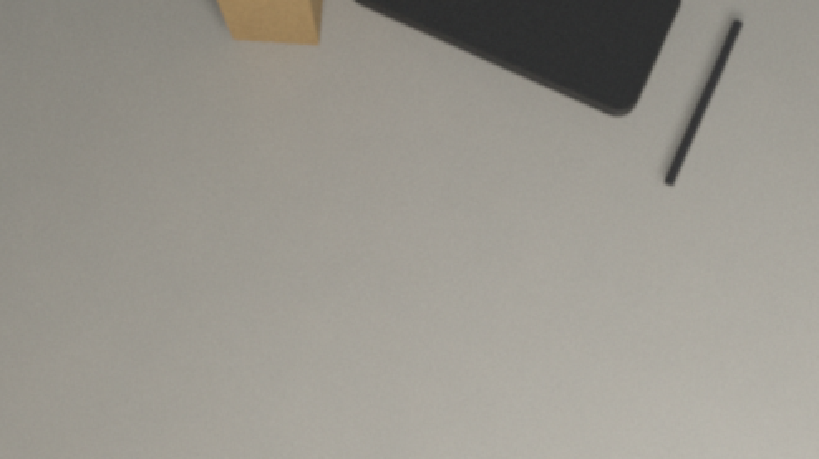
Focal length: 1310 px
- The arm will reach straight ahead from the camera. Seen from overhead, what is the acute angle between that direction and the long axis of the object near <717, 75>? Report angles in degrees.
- 25 deg
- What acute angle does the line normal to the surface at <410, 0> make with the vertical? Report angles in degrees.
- 0 deg
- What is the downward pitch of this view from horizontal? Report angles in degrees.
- 80 deg
